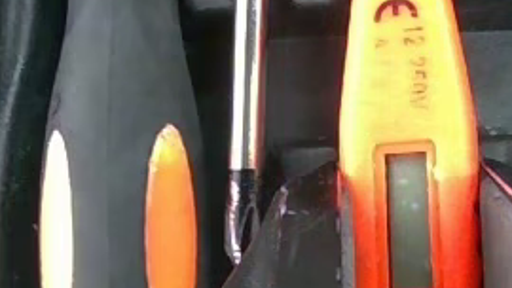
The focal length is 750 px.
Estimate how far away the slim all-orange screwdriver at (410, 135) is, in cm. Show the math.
Physical size ≈ 1.6 cm
Endpoints: (341, 138), (475, 133)
Apparent size = √((475 - 341)² + (138 - 133)²) = 134 px
Depth = focal length · physical size / apparent size = 750 · 1.6 / 134 = 9.0 cm
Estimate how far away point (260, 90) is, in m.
0.11
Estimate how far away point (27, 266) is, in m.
0.11
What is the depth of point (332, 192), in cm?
8.8
